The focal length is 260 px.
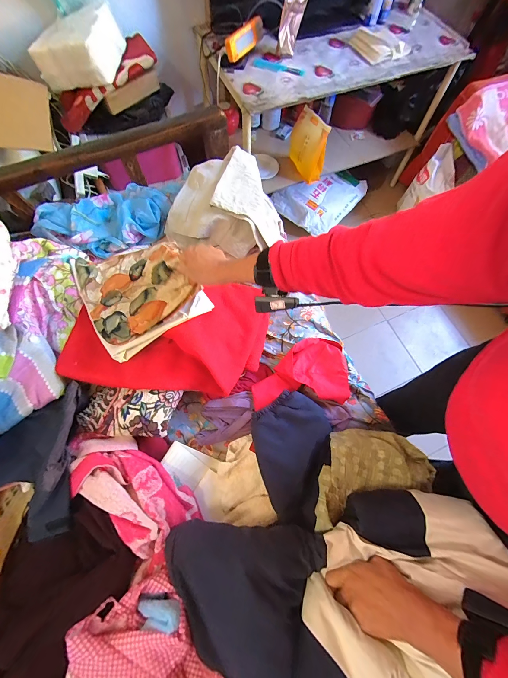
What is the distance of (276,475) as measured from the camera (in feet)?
1.604

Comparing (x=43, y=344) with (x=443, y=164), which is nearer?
(x=43, y=344)

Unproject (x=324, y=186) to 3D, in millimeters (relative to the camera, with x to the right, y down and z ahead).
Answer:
(397, -856, 1478)

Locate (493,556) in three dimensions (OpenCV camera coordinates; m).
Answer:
(0.355, 0.323, 0.391)

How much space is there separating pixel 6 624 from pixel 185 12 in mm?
1840

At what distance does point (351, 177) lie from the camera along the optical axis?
1.516 meters

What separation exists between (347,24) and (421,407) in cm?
165.3

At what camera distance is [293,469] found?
494mm

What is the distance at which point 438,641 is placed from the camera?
312mm

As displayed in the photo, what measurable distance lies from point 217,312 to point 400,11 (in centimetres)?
173.7

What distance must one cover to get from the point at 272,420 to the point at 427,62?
156.8 centimetres

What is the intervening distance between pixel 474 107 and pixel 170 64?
1.367 m

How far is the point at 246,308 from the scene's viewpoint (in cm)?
63.4

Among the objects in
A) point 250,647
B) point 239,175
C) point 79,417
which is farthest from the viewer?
point 239,175

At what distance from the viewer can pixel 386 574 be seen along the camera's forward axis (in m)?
0.400

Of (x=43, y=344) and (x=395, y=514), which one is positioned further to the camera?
(x=43, y=344)

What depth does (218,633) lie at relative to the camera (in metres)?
0.389

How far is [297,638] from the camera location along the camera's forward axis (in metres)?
0.373

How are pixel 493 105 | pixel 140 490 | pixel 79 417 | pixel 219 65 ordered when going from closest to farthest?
1. pixel 140 490
2. pixel 79 417
3. pixel 219 65
4. pixel 493 105

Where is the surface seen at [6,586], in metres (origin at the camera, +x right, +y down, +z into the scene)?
(-0.403, 0.403, 0.428)

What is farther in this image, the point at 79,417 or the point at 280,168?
the point at 280,168

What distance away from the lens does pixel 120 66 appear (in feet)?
3.081

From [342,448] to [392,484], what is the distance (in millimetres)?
114
